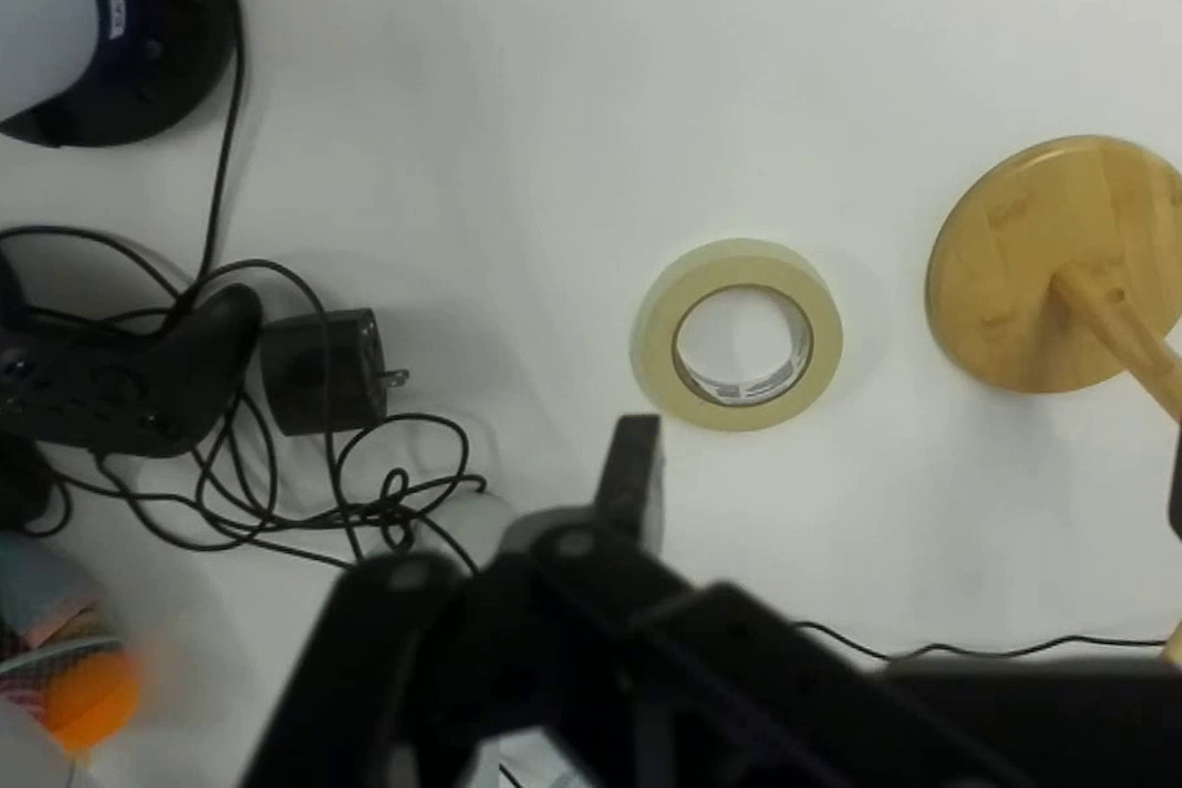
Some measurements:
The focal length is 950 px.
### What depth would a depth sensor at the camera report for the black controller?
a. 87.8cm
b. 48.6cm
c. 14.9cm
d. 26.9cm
b. 48.6cm

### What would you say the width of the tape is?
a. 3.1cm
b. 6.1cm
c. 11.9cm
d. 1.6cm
c. 11.9cm

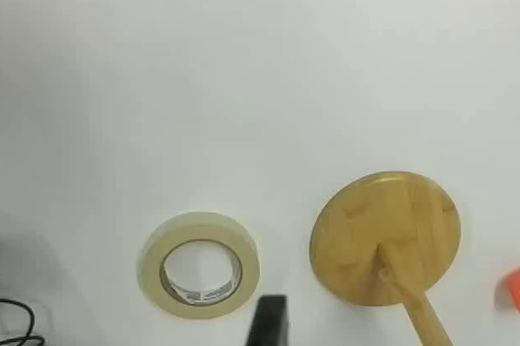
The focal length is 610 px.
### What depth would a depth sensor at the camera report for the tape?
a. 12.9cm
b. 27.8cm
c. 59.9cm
c. 59.9cm

